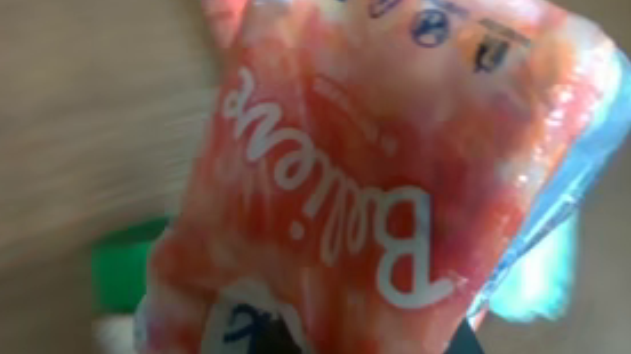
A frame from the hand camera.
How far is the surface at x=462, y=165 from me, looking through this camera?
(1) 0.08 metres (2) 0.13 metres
(1) 0.08 metres
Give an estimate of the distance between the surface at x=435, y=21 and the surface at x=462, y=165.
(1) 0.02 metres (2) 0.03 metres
(1) 0.02 metres
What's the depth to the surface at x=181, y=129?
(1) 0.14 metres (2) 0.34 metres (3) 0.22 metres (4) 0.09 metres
(2) 0.34 metres
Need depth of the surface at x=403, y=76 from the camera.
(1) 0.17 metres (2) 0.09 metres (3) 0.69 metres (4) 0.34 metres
(2) 0.09 metres
